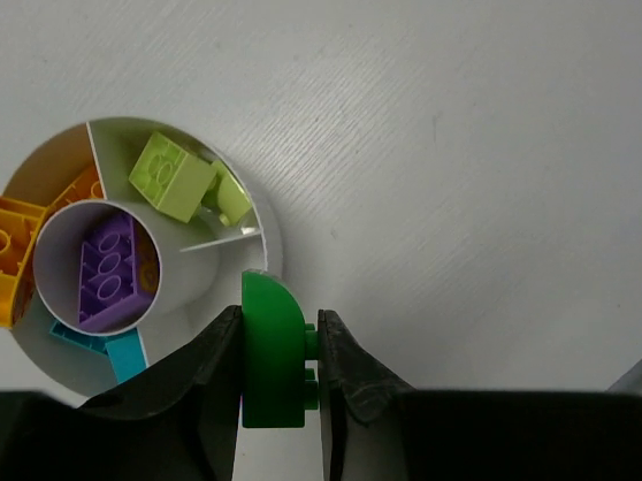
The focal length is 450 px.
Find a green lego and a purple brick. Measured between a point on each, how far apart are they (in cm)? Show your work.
Green lego: pixel (170, 175), depth ~ 22.4 cm
Purple brick: pixel (119, 262), depth ~ 21.1 cm
Gap across the image ~ 4.8 cm
Depth gap = 22.4 - 21.1 = 1.3 cm
Total distance = sqrt(gap across the image**2 + depth gap**2) = sqrt(4.8**2 + 1.3**2) = 5.0 cm
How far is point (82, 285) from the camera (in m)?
0.210
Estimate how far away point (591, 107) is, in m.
0.287
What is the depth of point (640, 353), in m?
0.295
